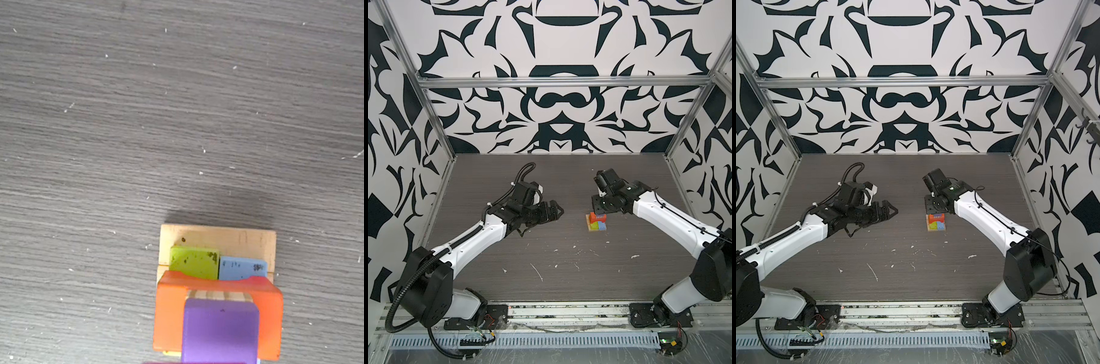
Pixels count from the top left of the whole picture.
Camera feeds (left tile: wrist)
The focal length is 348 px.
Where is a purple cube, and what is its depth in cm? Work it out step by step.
Pixel: (220, 334)
Endpoints: (183, 337), (257, 342)
Apparent span = sqrt((257 - 183)**2 + (342 - 337)**2) = 74 px
Actual span ~ 2.9 cm
Depth = focal length * actual span / apparent span = 348 * 2.9 / 74 = 13.6 cm
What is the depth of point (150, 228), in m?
0.238
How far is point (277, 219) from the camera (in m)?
0.236
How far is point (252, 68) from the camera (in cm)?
23.8
